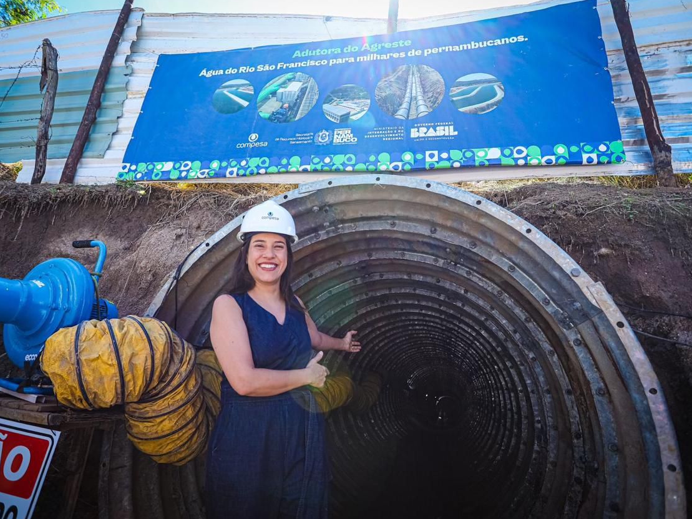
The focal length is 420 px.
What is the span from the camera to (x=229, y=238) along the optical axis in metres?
3.18

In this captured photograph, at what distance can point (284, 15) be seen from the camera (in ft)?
21.4

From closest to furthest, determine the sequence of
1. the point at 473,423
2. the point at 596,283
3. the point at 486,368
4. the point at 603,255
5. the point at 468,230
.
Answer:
1. the point at 596,283
2. the point at 468,230
3. the point at 603,255
4. the point at 486,368
5. the point at 473,423

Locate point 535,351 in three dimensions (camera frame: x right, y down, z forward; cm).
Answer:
(153, 75, 342)

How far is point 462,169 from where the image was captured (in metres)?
4.78

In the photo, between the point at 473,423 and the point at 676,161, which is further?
the point at 473,423

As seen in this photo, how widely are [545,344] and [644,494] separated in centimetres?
102

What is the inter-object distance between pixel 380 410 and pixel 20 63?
850 centimetres

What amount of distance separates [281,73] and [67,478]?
5261 mm

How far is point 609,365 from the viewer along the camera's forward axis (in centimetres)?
240

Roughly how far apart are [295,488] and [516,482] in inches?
108

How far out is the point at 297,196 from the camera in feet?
10.3

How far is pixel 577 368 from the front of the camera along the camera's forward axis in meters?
2.76

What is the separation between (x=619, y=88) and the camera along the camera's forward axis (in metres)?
4.83

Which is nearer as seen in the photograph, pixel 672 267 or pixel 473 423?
pixel 672 267

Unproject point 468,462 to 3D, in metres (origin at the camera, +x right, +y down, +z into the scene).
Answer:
(1.71, 2.83, 5.88)

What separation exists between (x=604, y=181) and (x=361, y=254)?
9.23 feet

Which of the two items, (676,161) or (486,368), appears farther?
(486,368)

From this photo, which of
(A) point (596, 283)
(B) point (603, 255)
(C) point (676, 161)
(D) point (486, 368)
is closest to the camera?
(A) point (596, 283)

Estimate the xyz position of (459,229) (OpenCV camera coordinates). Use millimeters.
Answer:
(800, -210, 2966)

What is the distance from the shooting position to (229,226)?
313cm

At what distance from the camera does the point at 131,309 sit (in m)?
4.56

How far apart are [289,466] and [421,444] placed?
500 centimetres
